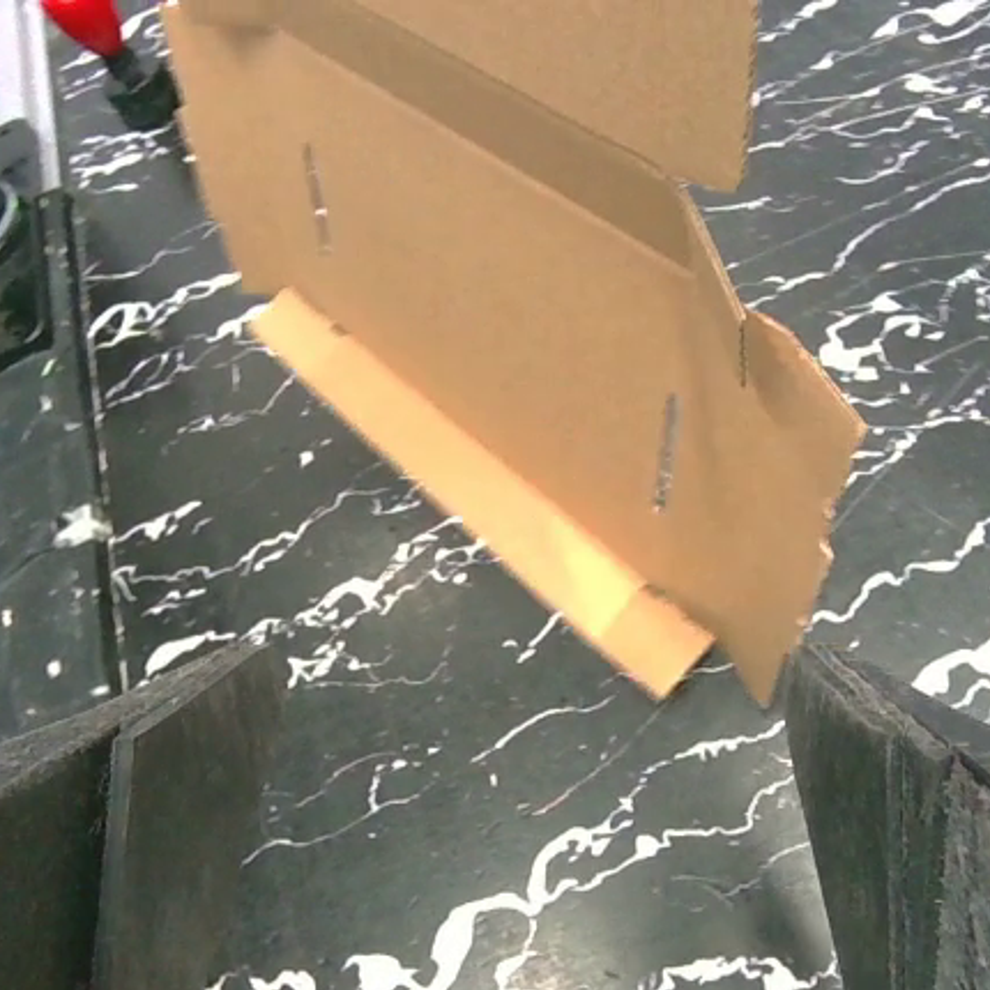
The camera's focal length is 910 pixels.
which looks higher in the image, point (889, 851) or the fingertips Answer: the fingertips
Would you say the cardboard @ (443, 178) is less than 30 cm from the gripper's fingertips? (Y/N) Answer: Y
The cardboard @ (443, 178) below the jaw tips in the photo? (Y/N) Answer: N
